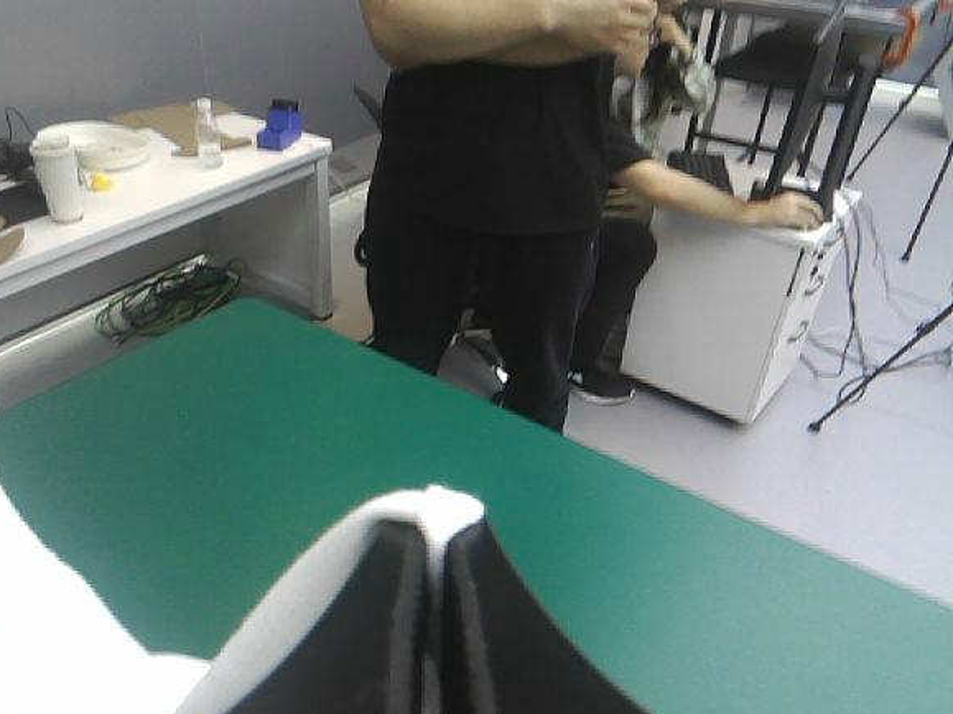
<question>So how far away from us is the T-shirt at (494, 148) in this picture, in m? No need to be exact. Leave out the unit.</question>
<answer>1.29</answer>
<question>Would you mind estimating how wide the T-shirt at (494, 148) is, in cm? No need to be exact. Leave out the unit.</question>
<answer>26</answer>
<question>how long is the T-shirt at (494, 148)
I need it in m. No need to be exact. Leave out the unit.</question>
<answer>0.38</answer>
